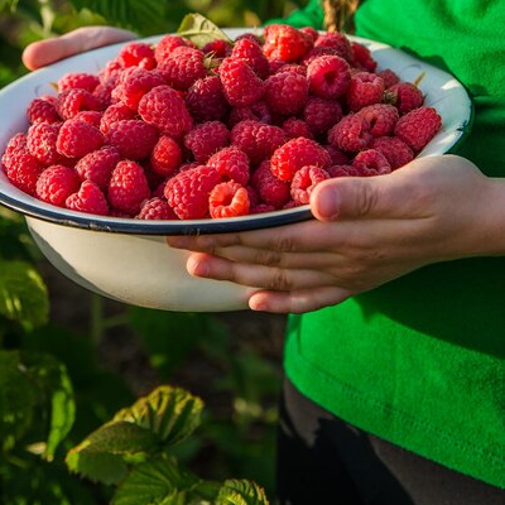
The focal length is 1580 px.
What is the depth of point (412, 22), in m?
0.85
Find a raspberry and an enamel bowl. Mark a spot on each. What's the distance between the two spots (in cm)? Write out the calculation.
Raspberry: at (20, 164), depth: about 79.7 cm
Enamel bowl: at (142, 241), depth: about 74.8 cm
Gap in the image plane: about 7.2 cm
Depth gap = 79.7 - 74.8 = 4.9 cm
Total distance = sqrt(gap in the image plane^2 + depth gap^2) = sqrt(7.2^2 + 4.9^2) = 8.7 cm
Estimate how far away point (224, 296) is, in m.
0.78
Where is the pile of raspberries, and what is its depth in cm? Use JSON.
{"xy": [219, 126], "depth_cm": 78.9}
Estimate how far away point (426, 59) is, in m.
0.85
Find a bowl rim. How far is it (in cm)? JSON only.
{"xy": [173, 225], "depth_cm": 71.2}
